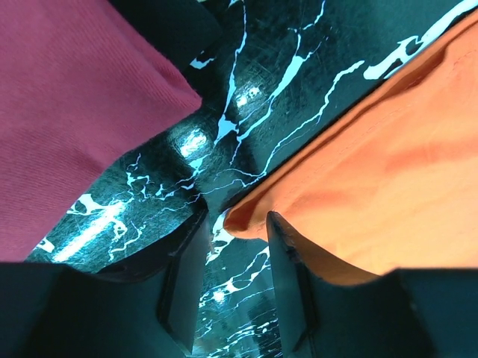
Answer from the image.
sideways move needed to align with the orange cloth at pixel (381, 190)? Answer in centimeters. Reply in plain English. The lateral move that lines the hand up with the orange cloth at pixel (381, 190) is 8.7 cm to the right.
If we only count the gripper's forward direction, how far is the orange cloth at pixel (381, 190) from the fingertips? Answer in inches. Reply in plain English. The axial distance from the jaws to the orange cloth at pixel (381, 190) is 1.1 in.
